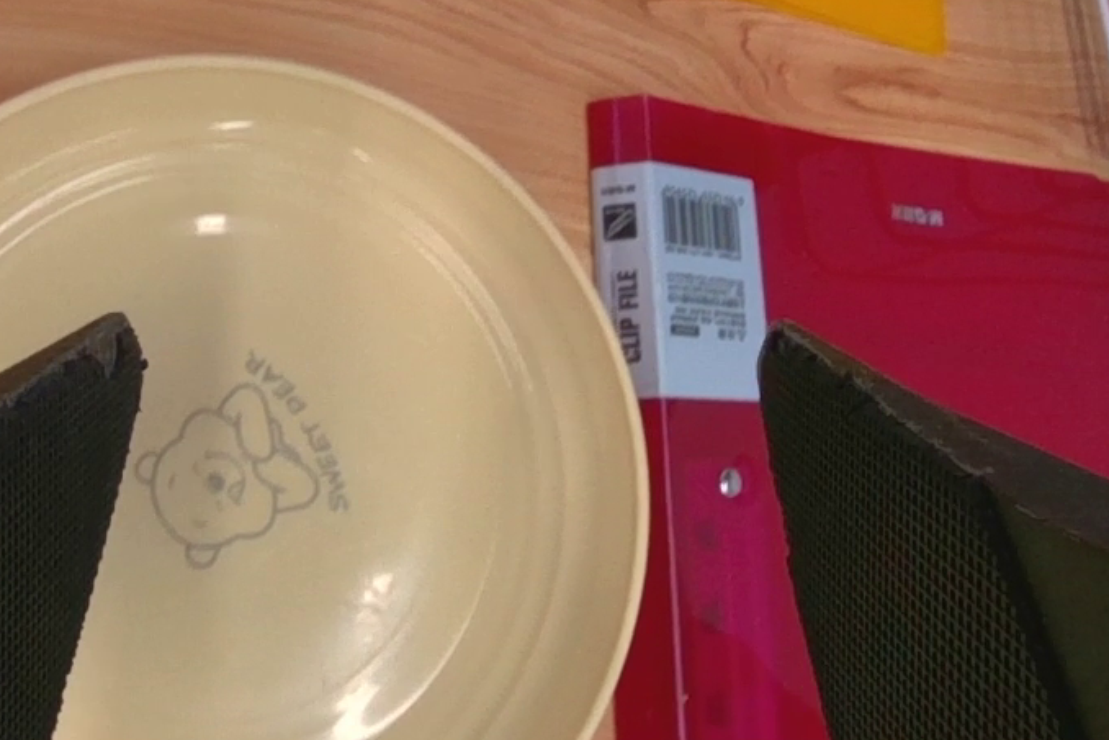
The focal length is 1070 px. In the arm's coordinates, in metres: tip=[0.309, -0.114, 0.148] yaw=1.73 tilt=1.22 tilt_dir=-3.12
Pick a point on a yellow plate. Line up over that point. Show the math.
Yellow plate: pixel (367, 588)
Spot straight below the gripper: (258, 440)
Offset right in the picture ~ 0.030 m
Offset up in the picture ~ -0.035 m
Picture right, in the arm's axes = (cos(yaw), sin(yaw)) = (cos(1.73), sin(1.73)) = (-0.159, 0.987)
Picture up, in the arm's axes = (-sin(yaw), cos(yaw)) = (-0.987, -0.159)
Move = offset right * picture right + offset up * picture up = 0.030 * (-0.159, 0.987) + (-0.035) * (-0.987, -0.159) = (0.030, 0.035) m
Goal = tip + move = (0.309, -0.114) + (0.030, 0.035) = (0.339, -0.079) m
Distance to move = sqrt(0.030**2 + 0.035**2) = 0.046 m
Lined up before moving (within 0.02 m)? 0.046 >= 0.02, so no
